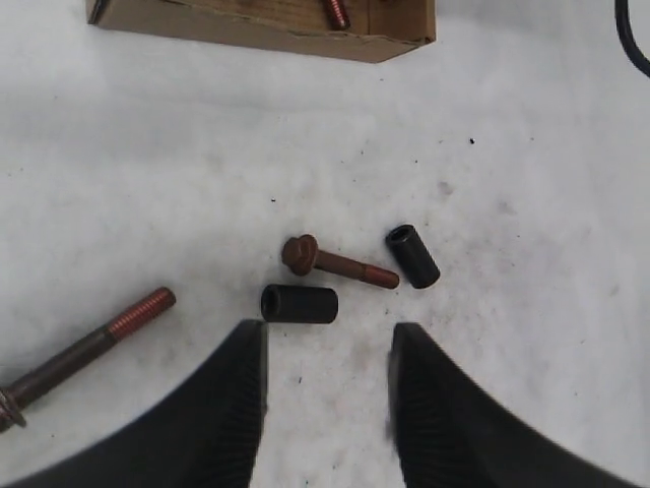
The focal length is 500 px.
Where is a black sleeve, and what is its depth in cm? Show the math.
Pixel: (299, 304)
Edge pixels: (261, 303), (337, 305)
Size in the image = sqrt((337 - 261)^2 + (305 - 303)^2) = 76 px
Real size: about 3.7 cm
Distance from the camera = focal length * real size / size in the image = 500 * 3.7 / 76 = 24.3 cm
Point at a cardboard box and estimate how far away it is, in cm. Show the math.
Pixel: (254, 31)
Edge pixels: (119, 31), (435, 31)
Size in the image = 435 - 119 = 316 px
Real size: about 14.6 cm
Distance from the camera = focal length * real size / size in the image = 500 * 14.6 / 316 = 23.1 cm
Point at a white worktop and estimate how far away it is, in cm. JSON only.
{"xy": [528, 163], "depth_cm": 35.7}
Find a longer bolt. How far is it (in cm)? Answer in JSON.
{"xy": [86, 351], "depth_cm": 18.8}
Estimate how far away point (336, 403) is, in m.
0.26
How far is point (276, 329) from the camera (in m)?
0.24
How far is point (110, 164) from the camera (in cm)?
20.2
